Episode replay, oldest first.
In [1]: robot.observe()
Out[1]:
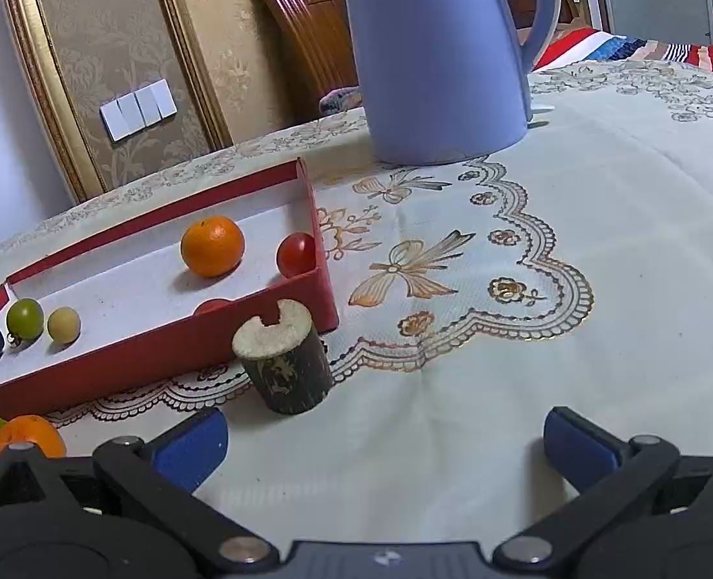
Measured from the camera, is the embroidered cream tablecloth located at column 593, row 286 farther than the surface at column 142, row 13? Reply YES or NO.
NO
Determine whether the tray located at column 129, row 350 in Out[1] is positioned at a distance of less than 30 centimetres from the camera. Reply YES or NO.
YES
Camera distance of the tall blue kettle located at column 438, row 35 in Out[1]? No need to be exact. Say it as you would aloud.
thirty-four centimetres
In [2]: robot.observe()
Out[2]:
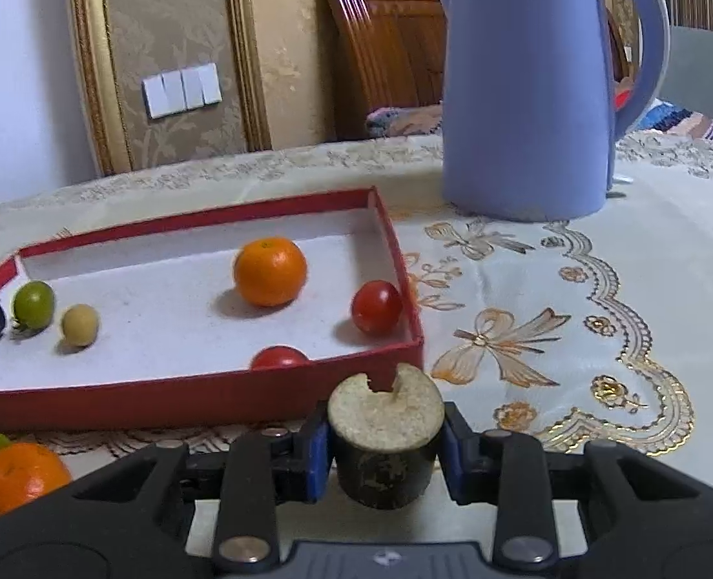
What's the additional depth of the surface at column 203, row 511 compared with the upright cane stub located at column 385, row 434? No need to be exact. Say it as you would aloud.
three centimetres
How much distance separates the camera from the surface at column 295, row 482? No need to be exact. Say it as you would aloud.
nine centimetres
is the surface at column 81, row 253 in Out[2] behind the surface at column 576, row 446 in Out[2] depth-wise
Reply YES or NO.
YES
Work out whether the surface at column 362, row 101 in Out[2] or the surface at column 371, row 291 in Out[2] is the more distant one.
the surface at column 362, row 101 in Out[2]
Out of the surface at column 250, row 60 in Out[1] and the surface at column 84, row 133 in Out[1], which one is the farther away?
the surface at column 250, row 60 in Out[1]
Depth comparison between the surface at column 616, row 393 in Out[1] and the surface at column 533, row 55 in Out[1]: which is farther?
the surface at column 533, row 55 in Out[1]
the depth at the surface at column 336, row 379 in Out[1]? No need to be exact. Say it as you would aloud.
twenty-one centimetres
